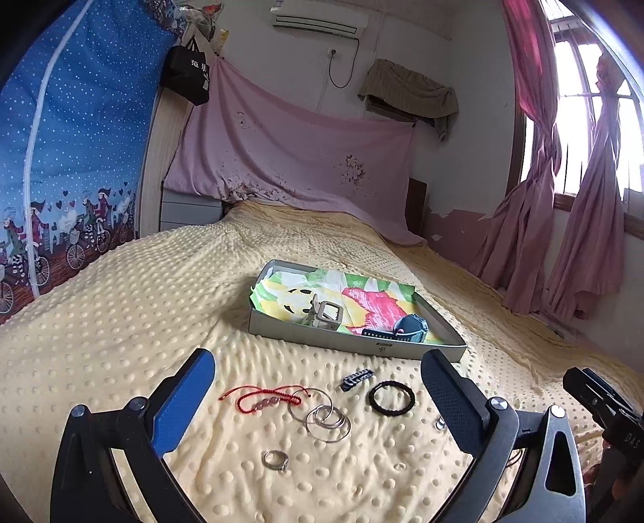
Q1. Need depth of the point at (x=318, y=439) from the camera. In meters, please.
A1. Approx. 0.193m.

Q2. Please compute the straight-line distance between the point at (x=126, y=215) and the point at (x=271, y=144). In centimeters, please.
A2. Approx. 110.7cm.

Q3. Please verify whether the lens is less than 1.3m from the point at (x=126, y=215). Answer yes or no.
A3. Yes.

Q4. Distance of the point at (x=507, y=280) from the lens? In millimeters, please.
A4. Approx. 943mm.

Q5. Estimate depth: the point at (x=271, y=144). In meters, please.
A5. Approx. 1.553m.

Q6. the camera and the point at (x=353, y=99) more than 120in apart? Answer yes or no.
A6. No.

